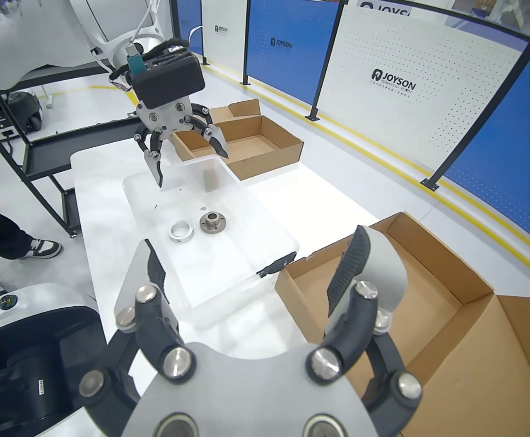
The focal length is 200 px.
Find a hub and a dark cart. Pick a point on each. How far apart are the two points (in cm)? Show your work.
Hub: at (212, 222), depth ≈ 41.7 cm
Dark cart: at (46, 157), depth ≈ 100.9 cm
Difference across the image ≈ 111.3 cm
Depth difference = 100.9 − 41.7 = 59.2 cm
Straight-line distance = √(difference across the image² + depth difference²) = √(111.3² + 59.2²) = 126.1 cm
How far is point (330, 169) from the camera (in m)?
1.811
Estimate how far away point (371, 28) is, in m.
1.514
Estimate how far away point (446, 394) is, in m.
0.219
